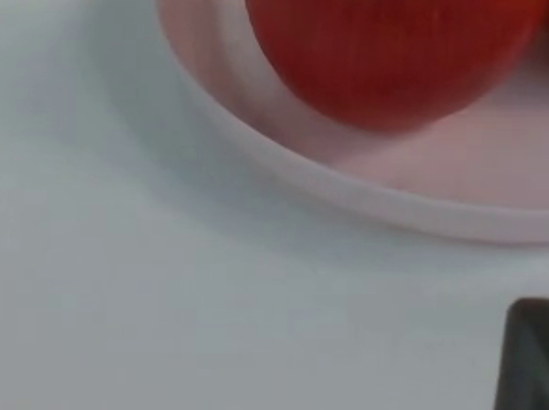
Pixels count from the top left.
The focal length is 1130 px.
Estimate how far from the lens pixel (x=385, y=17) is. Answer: Depth: 0.271 metres.
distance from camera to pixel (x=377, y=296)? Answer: Estimated at 0.278 metres.
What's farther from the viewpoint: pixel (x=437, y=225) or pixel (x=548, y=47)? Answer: I think pixel (x=548, y=47).
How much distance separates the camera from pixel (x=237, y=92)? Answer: Estimated at 0.328 metres.
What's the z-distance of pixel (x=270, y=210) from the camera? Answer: It's about 0.297 metres away.
